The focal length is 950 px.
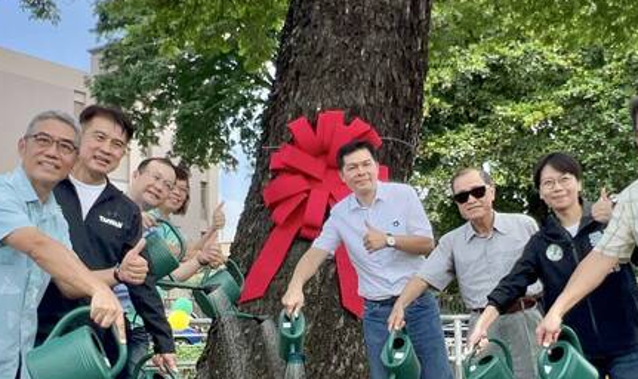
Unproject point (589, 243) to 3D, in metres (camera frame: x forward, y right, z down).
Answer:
(3.92, 1.12, 0.22)

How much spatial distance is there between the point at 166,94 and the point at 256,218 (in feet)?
44.9

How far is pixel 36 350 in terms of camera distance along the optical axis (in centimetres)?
287

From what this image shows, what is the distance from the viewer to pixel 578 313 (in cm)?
388

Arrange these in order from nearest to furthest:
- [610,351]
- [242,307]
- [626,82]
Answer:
[610,351]
[242,307]
[626,82]

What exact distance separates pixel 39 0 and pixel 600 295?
708 cm

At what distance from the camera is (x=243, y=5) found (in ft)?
33.5

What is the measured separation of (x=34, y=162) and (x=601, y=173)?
1604 centimetres

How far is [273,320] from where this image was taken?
16.9 feet

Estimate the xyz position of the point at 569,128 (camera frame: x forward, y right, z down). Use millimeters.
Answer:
(18637, 4906, -1200)

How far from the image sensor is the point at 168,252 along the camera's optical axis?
4.35m

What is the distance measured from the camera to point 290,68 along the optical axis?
5.43m

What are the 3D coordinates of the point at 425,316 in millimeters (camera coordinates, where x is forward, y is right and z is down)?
(4460, 505, 599)

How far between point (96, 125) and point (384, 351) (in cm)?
151

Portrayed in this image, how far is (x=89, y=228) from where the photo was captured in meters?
3.86

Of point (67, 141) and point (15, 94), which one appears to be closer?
point (67, 141)

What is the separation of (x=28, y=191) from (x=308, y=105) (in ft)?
7.66

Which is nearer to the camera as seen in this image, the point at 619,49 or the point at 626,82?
the point at 619,49

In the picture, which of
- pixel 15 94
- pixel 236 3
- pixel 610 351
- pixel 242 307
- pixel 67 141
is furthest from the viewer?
pixel 15 94

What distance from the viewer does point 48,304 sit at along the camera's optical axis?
3.52m

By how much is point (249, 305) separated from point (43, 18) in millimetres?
5332

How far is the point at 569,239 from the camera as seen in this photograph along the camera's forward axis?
394 centimetres

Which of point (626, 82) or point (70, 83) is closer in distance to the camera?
point (626, 82)
